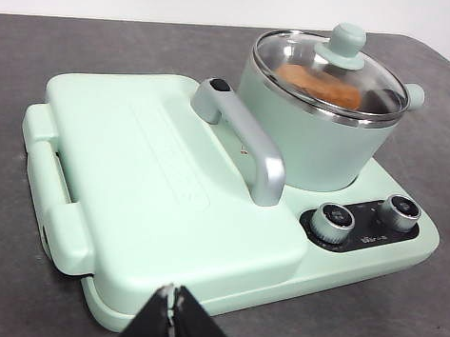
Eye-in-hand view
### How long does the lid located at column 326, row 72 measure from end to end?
15.2 centimeters

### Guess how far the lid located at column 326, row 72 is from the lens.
41.1 centimeters

